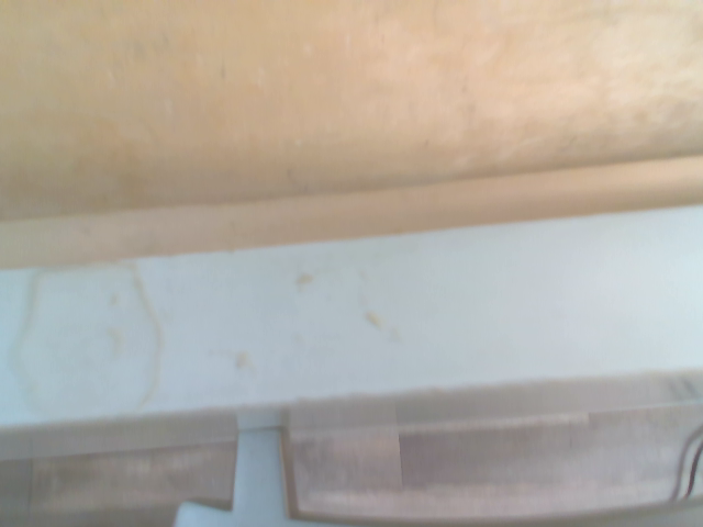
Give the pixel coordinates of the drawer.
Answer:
(363, 328)

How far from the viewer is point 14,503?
888mm

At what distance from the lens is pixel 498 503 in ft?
2.80

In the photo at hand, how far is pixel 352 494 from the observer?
867 mm

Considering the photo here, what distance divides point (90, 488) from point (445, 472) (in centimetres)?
46.8

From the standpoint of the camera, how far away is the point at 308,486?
34.38 inches

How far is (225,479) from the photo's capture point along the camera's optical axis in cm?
88.3

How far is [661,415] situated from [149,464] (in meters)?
0.67

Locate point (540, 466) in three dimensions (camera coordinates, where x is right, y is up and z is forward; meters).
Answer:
(0.241, -0.268, 0.863)

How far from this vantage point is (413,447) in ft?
2.88

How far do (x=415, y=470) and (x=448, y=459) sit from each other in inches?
1.78

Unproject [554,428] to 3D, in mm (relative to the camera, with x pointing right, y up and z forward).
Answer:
(262, -223, 873)

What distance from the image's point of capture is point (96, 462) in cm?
89.8

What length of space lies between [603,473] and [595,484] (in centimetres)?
1.7

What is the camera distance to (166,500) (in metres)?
0.88
